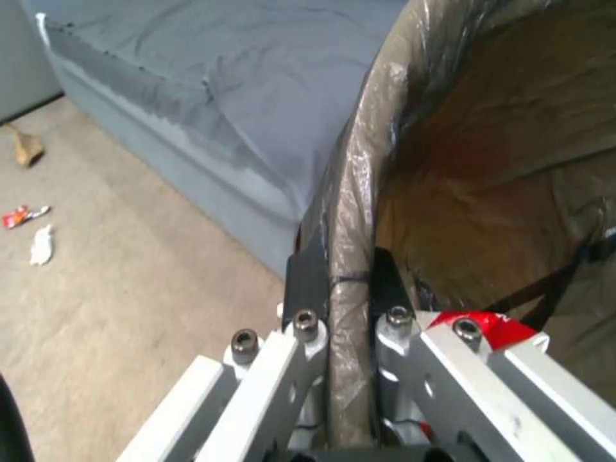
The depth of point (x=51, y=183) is 39.8 inches.
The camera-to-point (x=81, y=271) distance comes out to 30.7 inches.
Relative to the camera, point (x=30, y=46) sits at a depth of 50.8 inches.
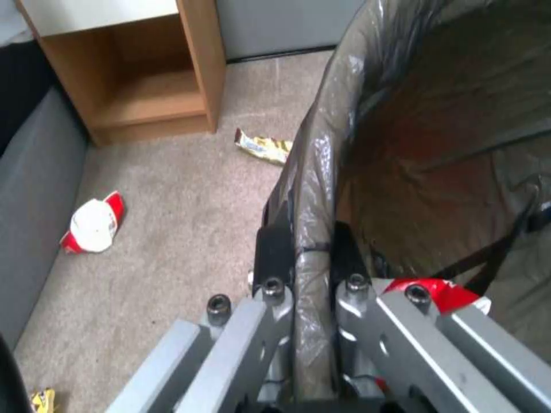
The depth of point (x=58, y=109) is 29.0 inches.
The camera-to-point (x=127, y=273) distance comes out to 25.2 inches.
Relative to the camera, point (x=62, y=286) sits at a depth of 25.3 inches.
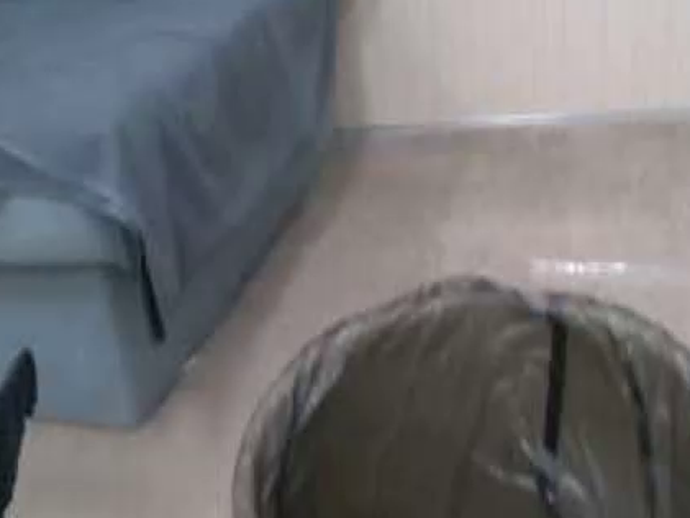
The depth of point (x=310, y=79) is 50.4 inches.
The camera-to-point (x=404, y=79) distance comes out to 61.1 inches.
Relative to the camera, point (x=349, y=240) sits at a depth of 49.4 inches.
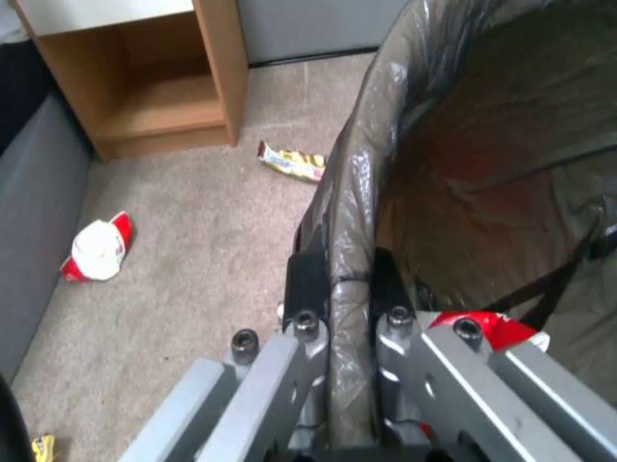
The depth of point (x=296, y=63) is 39.6 inches.
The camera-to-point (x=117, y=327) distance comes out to 24.1 inches.
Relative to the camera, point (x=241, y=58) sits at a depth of 36.0 inches.
